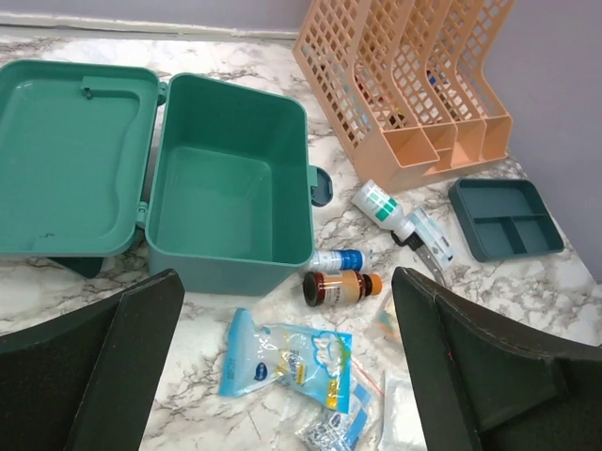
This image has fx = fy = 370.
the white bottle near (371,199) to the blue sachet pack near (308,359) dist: 243 millimeters
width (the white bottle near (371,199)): 41 millimeters
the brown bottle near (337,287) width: 40 millimeters
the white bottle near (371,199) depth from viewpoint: 535 millimeters
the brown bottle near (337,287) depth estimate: 447 millimeters
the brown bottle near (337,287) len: 104 millimeters
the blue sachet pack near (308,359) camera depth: 417 millimeters
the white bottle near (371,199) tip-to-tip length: 100 millimeters
